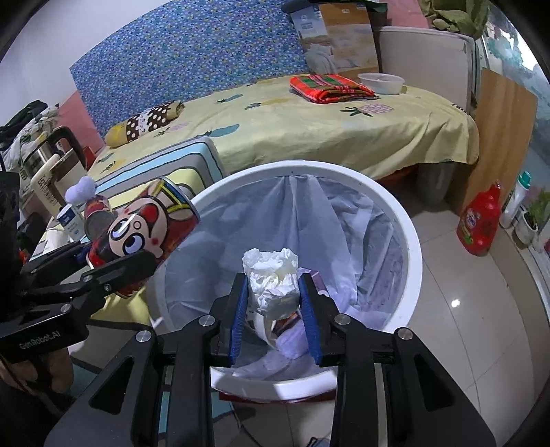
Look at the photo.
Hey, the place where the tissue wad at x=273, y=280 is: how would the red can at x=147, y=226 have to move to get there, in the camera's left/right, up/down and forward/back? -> 8.3 cm to the right, then 2.9 cm down, then 1.3 cm back.
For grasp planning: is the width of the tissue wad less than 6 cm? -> Yes.
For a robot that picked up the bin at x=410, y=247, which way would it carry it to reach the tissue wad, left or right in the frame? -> Left.
